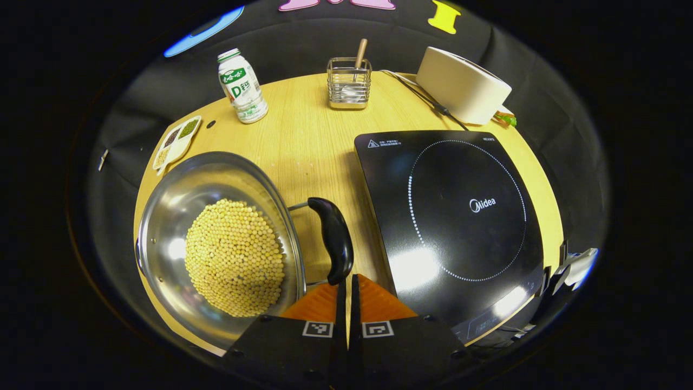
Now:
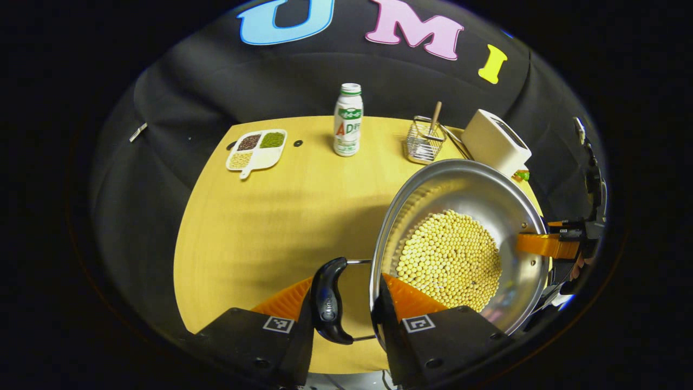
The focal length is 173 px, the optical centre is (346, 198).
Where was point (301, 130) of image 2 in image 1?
[218, 111]
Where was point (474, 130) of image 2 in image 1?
[427, 69]
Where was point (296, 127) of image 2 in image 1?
[215, 109]
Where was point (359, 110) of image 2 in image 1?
[240, 70]
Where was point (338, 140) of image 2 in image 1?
[234, 107]
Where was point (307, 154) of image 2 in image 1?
[215, 132]
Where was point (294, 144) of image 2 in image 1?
[207, 126]
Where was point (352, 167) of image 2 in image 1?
[256, 132]
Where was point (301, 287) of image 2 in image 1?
on the gripper
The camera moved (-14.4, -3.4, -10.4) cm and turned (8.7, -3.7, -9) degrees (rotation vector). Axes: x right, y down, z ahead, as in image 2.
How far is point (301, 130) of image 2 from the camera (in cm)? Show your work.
In image 1: (218, 111)
Lens distortion: too large to triangulate
Depth ~ 47.4 cm
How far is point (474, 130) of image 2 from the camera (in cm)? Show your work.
In image 1: (427, 69)
Lens distortion: too large to triangulate
Depth ~ 41.0 cm
